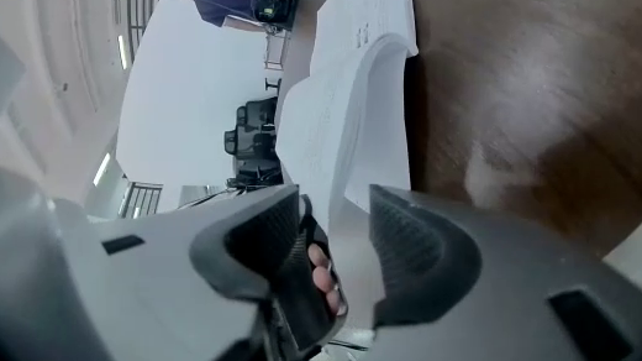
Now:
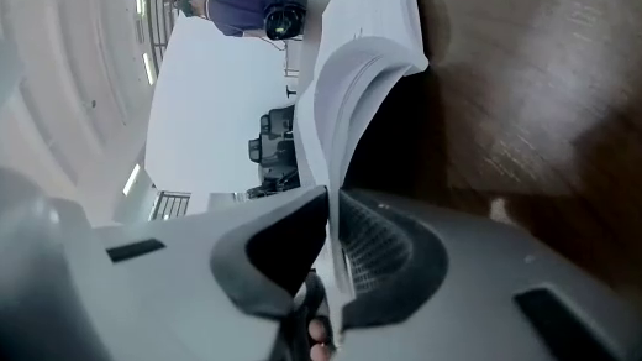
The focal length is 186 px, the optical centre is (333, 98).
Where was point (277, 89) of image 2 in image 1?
[255, 82]
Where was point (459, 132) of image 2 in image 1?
[443, 117]
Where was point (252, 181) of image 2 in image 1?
[227, 173]
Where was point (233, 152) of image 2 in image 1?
[208, 143]
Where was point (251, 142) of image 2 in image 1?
[227, 134]
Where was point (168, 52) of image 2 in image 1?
[145, 36]
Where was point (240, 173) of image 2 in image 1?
[212, 166]
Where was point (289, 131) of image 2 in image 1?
[267, 124]
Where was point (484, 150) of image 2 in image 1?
[461, 129]
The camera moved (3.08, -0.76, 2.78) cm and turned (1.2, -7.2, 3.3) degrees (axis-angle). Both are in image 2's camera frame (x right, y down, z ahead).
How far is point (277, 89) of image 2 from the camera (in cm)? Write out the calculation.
In image 1: (255, 82)
Lens distortion: small
Corrected for the turn = (255, 82) rotated by (-1.2, 7.2, -3.3) degrees = (281, 90)
Shift in x = 281 − 277 = 4 px, too small to triangulate
Depth by eye ≈ 282.3 cm
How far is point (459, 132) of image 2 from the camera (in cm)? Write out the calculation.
In image 1: (443, 117)
Lens distortion: too large to triangulate
Depth by eye ≈ 9.5 cm
